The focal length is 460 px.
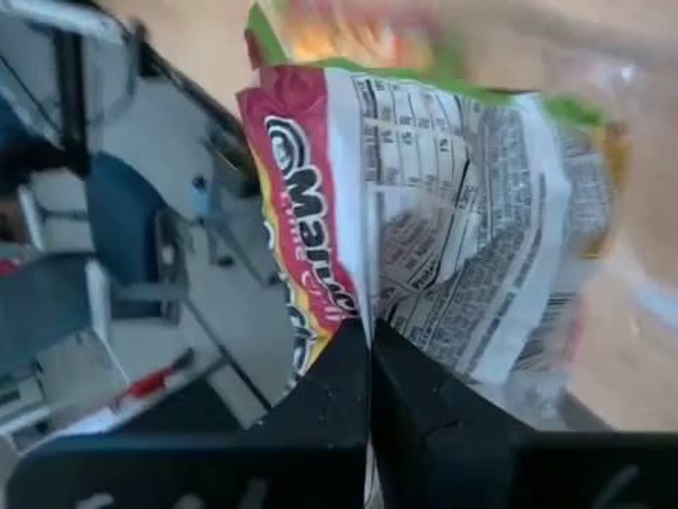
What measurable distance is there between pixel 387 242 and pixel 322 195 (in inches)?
0.66

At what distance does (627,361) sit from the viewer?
9.70 inches

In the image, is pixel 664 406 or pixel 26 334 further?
pixel 26 334

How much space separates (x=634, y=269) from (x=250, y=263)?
1.703m

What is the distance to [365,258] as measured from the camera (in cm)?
9.5

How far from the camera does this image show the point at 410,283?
104 millimetres

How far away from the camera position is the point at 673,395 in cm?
23.6

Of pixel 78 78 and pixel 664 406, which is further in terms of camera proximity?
pixel 78 78

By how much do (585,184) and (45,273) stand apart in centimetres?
159.7

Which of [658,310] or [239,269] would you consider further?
[239,269]

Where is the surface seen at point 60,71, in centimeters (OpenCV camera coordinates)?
(-40.0, -26.2, 64.0)

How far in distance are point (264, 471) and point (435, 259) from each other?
77 millimetres

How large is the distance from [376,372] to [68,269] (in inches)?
62.41

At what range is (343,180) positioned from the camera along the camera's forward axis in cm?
9.2

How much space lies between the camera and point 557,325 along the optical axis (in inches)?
5.04

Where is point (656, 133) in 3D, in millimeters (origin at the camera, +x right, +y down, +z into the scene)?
(143, -55, 210)

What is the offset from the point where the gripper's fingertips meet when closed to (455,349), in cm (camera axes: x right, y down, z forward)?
(2.2, 0.5, 0.6)

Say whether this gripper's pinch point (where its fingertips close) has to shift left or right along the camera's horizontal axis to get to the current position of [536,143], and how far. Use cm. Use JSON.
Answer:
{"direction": "right", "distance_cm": 4.2}

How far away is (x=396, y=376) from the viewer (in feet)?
0.249

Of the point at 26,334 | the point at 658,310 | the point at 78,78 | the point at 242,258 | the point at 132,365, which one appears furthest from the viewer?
the point at 132,365

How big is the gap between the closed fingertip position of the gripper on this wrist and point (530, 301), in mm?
43

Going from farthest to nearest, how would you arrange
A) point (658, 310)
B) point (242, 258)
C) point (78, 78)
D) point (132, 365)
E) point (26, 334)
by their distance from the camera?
point (132, 365)
point (242, 258)
point (26, 334)
point (78, 78)
point (658, 310)

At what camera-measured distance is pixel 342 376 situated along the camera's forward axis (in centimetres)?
7.4

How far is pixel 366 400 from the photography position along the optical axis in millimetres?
67

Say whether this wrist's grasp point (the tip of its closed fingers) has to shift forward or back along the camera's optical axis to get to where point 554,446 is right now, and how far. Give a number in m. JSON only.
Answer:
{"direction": "back", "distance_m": 0.074}

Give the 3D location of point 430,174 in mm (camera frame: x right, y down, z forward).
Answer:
(20, -17, 99)

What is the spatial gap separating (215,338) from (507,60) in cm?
215.9
